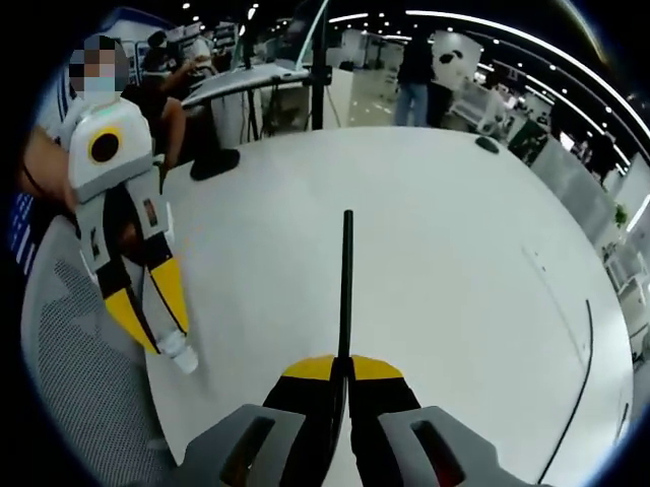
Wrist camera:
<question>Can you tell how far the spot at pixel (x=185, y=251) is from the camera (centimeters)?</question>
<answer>23.1 cm</answer>
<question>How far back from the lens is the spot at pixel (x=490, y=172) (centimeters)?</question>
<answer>44.2 cm</answer>
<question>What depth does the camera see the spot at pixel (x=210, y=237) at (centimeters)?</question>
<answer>24.6 cm</answer>
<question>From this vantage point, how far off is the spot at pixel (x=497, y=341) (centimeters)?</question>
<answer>18.6 cm</answer>
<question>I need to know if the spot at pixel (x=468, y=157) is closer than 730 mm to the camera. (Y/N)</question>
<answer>Y</answer>
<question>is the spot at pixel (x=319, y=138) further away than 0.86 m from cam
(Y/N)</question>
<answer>N</answer>
